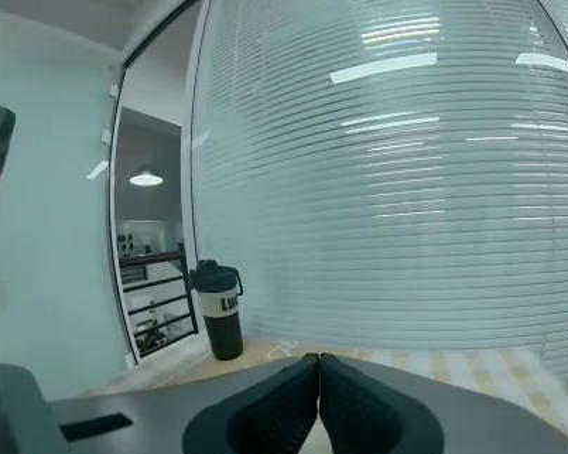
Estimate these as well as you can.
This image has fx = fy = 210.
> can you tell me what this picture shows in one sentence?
a dark gripper points toward a black and white tumbler with a handle on its lid, standing in front of glass with closed white blinds.
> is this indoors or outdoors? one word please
indoors
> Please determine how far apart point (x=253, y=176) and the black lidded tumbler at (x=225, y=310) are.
34.1 centimetres
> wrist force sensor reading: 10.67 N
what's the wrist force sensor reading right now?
the wrist force sensor reads 10.67 N.
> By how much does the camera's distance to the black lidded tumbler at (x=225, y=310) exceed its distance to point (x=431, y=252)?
7.3 centimetres
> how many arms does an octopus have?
an octopus has eight arms.
